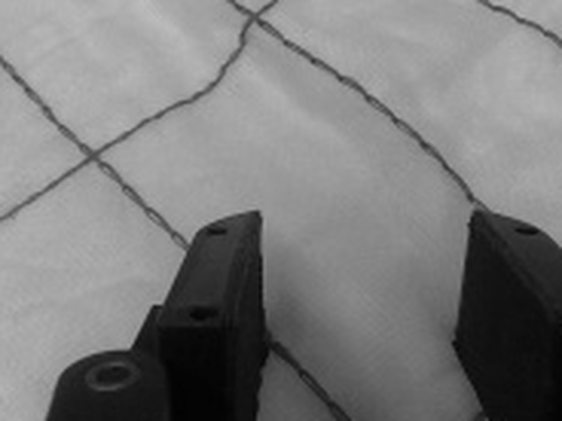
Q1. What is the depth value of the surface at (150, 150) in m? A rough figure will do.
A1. Estimated at 0.13 m.

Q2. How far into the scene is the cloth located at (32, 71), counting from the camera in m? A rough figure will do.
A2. 0.14 m or so.

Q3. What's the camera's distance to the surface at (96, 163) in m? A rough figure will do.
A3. Around 0.13 m.

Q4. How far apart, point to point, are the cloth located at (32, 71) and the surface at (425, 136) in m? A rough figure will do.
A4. I'd say 0.08 m.

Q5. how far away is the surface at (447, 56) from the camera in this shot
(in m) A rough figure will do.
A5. Maybe 0.14 m.

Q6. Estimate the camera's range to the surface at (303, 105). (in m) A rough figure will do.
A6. Looks like 0.14 m.

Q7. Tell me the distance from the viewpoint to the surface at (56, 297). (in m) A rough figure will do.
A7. Depth: 0.12 m.

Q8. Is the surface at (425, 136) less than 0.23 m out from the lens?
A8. yep

